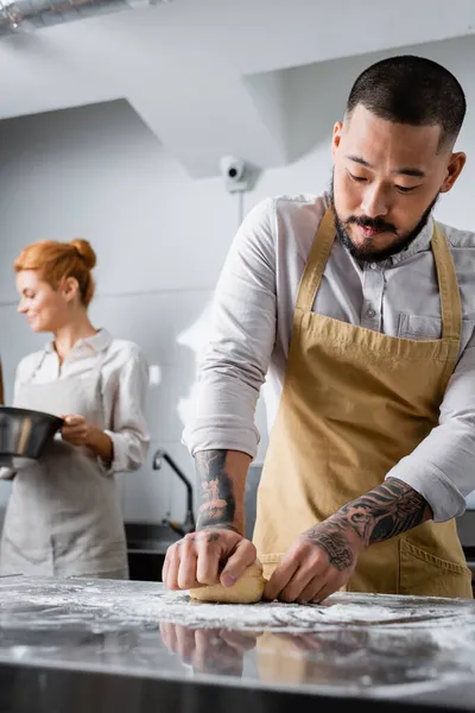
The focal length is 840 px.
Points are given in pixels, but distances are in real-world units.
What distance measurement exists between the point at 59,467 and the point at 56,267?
645 mm

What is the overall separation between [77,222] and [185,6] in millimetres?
1407

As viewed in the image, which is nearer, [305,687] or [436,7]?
[305,687]

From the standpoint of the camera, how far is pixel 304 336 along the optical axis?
4.64ft

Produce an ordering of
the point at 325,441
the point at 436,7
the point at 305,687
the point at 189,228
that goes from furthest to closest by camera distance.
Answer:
the point at 189,228, the point at 436,7, the point at 325,441, the point at 305,687

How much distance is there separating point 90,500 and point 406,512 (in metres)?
1.33

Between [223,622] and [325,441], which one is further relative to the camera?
[325,441]

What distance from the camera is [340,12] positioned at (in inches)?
89.9

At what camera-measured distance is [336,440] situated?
1.35 meters

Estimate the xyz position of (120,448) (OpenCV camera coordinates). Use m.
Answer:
(-0.33, 0.26, 2.38)

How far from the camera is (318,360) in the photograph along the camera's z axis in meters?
1.41

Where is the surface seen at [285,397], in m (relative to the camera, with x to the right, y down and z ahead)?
(0.08, 0.07, 1.43)

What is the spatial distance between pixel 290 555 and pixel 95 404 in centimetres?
155

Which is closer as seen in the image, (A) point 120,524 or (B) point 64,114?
(A) point 120,524

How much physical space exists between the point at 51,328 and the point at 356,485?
1550 mm

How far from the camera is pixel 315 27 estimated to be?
2365mm

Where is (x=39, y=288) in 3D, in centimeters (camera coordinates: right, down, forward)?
(-62, -21, 261)

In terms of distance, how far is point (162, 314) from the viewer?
3285 mm

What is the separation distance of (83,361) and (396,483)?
1.52 metres

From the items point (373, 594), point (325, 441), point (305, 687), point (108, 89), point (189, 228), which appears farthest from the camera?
point (189, 228)

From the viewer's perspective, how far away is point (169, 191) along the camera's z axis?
338 cm

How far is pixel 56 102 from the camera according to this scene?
290 centimetres

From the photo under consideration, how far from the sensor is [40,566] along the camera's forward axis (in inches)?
91.2
